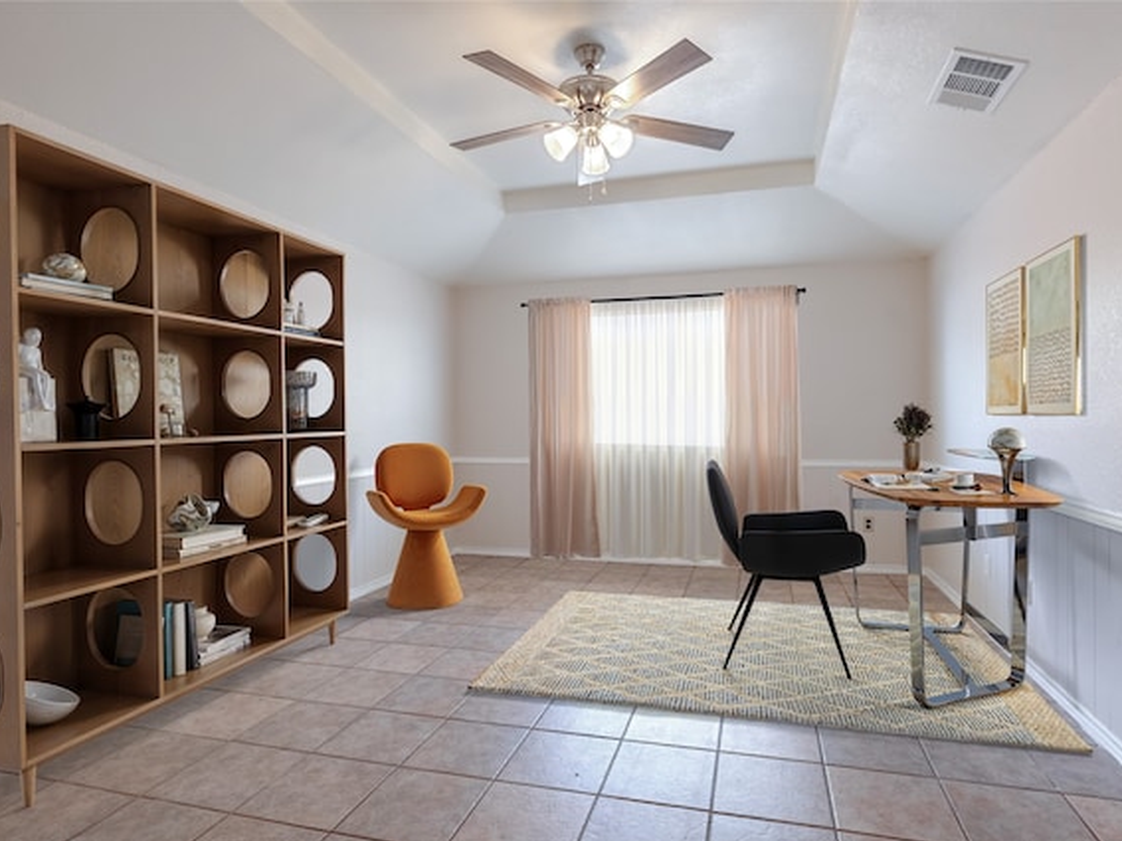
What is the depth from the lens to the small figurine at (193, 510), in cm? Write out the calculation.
Edges: (168, 513), (218, 512)
Physical size across the line of sight ≈ 19.9 cm
Size in the image = √((218 − 168)² + (513 − 512)²) = 50 px
Focal length ≈ 630 px
Depth = focal length × physical size ÷ size in the image = 630 × 19.9 ÷ 50 = 250.7 cm
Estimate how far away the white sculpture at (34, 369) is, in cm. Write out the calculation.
Edges: (26, 328), (47, 411)
Physical size across the line of sight ≈ 26.5 cm
Size in the image = √((47 − 26)² + (411 − 328)²) = 86 px
Depth = focal length × physical size ÷ size in the image = 630 × 26.5 ÷ 86 = 194.1 cm
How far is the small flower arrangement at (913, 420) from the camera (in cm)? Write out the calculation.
Edges: (925, 409), (903, 440)
Physical size across the line of sight ≈ 20.7 cm
Size in the image = √((925 − 903)² + (440 − 409)²) = 38 px
Depth = focal length × physical size ÷ size in the image = 630 × 20.7 ÷ 38 = 343.2 cm
